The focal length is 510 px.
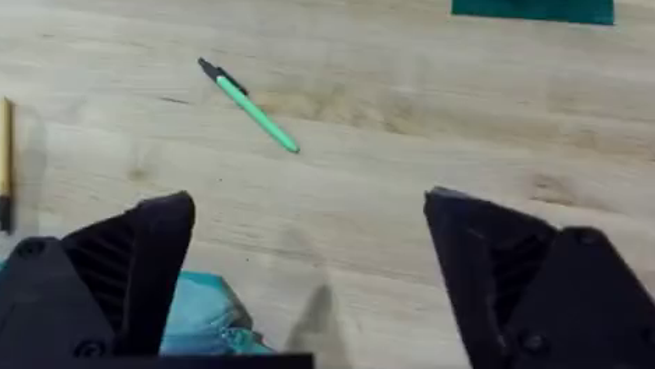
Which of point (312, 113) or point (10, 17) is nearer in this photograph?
point (312, 113)

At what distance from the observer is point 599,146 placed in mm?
474

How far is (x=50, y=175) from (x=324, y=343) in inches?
12.16

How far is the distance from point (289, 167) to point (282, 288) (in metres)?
0.113

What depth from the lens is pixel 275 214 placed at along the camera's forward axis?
0.466 meters

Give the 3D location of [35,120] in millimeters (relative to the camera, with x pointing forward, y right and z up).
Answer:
(511, -300, 65)

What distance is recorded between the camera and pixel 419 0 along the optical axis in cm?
53.7

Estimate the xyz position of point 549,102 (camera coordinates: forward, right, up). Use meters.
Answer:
(0.491, 0.210, 0.078)

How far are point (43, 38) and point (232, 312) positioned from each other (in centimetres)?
38.3

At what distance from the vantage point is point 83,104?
0.515m

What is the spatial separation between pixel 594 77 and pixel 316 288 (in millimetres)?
332

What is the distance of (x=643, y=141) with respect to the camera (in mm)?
474

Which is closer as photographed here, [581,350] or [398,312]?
[581,350]

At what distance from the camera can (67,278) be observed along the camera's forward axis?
0.420ft

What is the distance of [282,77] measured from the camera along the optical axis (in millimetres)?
514

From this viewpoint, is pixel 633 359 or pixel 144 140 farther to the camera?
pixel 144 140

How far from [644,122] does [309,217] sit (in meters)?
0.321

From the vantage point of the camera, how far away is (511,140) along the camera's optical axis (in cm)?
48.0

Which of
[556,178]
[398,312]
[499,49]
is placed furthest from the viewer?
[499,49]

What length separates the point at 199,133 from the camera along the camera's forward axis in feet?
1.632

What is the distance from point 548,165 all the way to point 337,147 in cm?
19.2

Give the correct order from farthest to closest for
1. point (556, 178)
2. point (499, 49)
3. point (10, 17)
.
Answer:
point (10, 17), point (499, 49), point (556, 178)

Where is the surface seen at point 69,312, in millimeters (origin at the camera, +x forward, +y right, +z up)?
(118, -60, -30)
